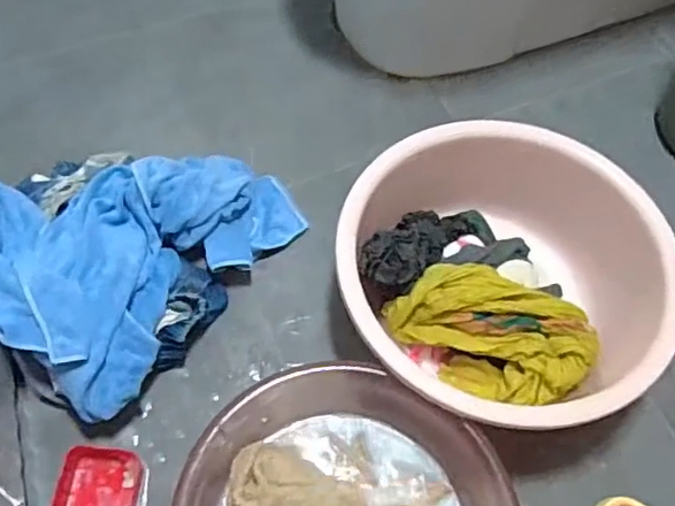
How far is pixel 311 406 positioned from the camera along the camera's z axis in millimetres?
823

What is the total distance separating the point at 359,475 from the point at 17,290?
43.5 cm

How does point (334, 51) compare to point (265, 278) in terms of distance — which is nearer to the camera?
point (265, 278)

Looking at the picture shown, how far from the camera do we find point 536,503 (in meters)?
0.78

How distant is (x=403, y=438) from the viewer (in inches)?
30.69

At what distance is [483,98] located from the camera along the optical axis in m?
1.12

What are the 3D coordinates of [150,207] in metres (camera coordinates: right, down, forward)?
(-0.243, -0.059, 0.839)

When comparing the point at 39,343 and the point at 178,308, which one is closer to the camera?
the point at 39,343

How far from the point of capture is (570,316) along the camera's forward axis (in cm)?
76.9

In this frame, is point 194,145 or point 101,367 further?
point 194,145

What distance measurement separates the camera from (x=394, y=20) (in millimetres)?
1069

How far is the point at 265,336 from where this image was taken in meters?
0.87

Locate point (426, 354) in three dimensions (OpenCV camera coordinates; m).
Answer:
(0.111, 0.128, 0.838)

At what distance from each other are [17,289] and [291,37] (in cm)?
67.6

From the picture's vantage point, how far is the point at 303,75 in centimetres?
111.2

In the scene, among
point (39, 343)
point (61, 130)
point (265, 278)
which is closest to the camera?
point (39, 343)

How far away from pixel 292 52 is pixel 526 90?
402mm

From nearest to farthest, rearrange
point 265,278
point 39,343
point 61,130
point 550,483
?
point 39,343 → point 550,483 → point 265,278 → point 61,130

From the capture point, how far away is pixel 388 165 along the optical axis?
2.619ft

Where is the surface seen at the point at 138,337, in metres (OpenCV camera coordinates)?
(-0.233, 0.099, 0.760)

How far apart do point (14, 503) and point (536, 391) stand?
0.60 m

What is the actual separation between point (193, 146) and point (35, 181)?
9.72 inches

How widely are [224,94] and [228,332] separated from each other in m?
0.45
